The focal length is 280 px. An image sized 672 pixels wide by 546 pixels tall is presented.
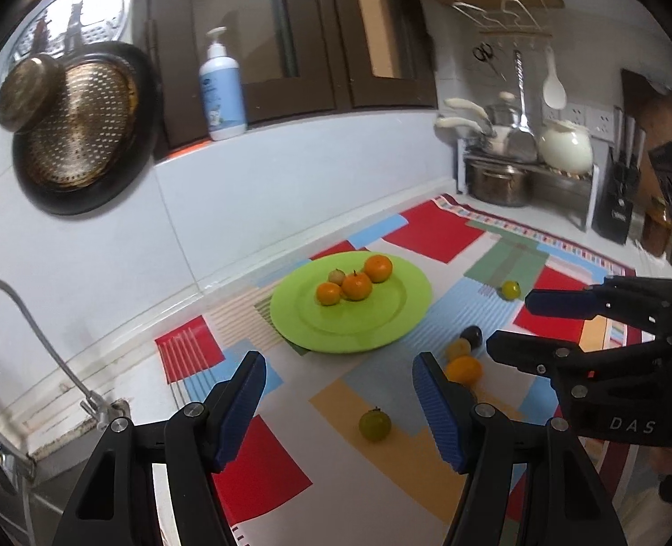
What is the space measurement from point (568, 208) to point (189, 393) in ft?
3.284

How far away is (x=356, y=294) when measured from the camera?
14.42 inches

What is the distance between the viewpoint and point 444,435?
71 millimetres

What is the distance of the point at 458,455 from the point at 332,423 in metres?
0.200

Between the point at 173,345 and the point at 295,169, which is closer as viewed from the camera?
the point at 173,345

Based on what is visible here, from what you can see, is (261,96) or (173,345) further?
(261,96)

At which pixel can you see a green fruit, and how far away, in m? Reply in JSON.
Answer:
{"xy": [375, 424], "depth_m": 0.204}

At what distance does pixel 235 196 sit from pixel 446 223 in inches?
17.03

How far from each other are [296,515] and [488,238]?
544 mm

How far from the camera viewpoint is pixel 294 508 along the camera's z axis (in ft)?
0.527

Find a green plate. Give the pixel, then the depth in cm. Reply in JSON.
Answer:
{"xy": [351, 331], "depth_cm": 32.8}

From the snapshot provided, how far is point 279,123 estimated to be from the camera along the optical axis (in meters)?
0.427

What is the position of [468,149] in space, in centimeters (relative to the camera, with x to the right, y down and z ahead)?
(37.2, -35.4, 65.7)

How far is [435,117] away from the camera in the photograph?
59.5cm

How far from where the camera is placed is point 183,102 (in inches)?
12.64

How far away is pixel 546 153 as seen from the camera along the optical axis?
1.581 ft

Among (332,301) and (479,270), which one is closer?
(332,301)

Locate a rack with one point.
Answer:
[595,198]

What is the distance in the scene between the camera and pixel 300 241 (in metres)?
0.476

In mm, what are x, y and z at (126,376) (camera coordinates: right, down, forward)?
(-320, 152, 306)
